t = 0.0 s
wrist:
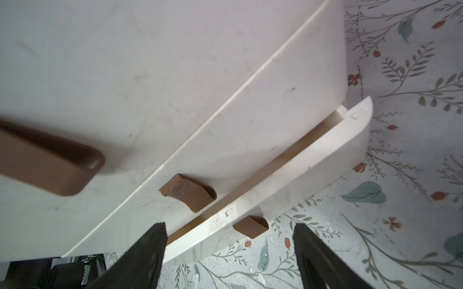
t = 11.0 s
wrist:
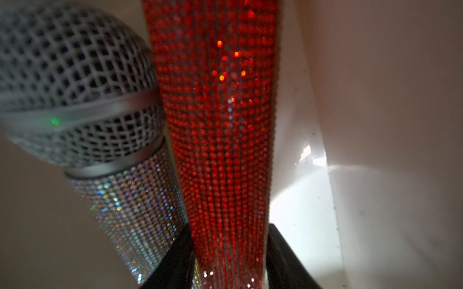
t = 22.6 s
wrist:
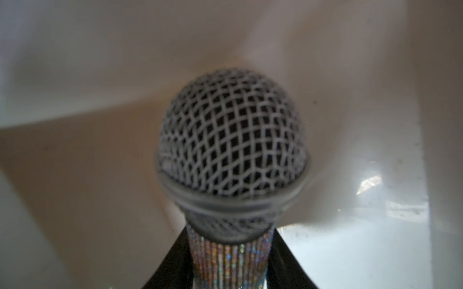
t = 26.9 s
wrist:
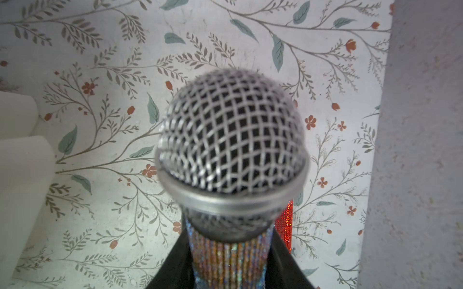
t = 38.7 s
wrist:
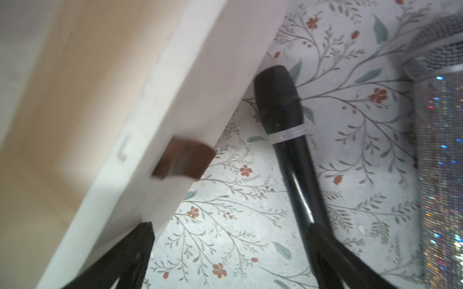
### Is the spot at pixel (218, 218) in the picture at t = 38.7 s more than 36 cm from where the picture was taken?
no

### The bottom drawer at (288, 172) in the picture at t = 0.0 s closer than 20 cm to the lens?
yes

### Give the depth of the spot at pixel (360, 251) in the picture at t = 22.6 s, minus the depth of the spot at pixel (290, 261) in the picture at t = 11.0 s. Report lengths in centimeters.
2.2

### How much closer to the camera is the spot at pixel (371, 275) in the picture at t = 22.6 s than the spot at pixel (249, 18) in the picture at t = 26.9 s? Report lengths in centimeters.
10.3

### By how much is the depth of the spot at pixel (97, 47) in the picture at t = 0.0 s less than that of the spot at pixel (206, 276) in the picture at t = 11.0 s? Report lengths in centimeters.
3.3

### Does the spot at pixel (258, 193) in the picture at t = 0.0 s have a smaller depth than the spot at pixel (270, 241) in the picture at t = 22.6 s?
no

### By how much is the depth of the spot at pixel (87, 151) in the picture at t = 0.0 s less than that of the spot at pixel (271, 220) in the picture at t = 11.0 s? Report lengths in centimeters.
7.4

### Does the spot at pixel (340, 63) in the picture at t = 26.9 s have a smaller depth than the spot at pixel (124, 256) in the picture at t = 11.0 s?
no

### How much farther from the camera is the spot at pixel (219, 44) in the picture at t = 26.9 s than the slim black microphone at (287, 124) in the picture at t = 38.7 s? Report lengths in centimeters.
3.1

